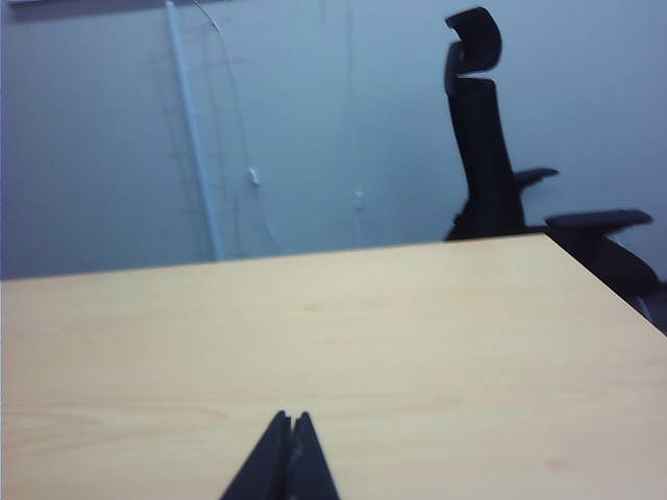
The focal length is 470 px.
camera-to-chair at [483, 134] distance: 1.28 meters
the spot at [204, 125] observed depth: 1.93 meters
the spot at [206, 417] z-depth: 0.40 meters
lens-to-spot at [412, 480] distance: 0.32 meters
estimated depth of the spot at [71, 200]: 2.03 meters
